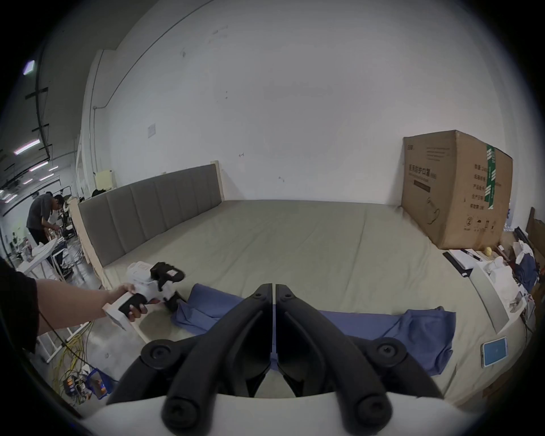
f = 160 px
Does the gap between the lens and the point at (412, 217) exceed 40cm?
yes
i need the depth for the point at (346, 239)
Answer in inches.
24.3in
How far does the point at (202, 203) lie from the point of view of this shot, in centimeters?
120.9cm
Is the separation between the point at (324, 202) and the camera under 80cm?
no
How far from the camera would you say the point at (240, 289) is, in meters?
0.427m
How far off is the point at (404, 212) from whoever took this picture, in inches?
32.5in
